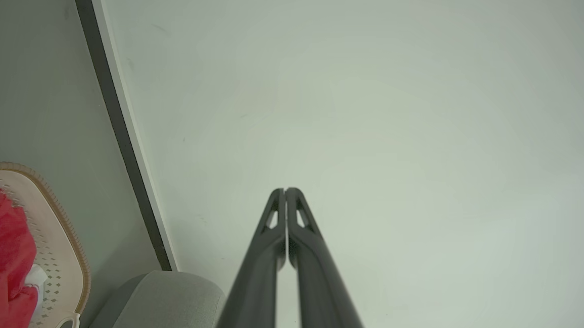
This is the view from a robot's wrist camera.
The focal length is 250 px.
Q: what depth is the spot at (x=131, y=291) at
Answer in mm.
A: Relative to the camera, the spot at (x=131, y=291) sits at a depth of 601 millimeters.
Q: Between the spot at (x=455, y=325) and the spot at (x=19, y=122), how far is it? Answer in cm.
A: As the crow flies, the spot at (x=19, y=122) to the spot at (x=455, y=325) is 166.5 centimeters.
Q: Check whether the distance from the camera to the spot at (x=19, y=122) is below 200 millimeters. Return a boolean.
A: false
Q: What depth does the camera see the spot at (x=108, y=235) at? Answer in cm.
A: The camera is separated from the spot at (x=108, y=235) by 65.2 centimeters.
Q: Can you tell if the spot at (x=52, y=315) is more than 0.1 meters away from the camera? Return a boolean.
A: true
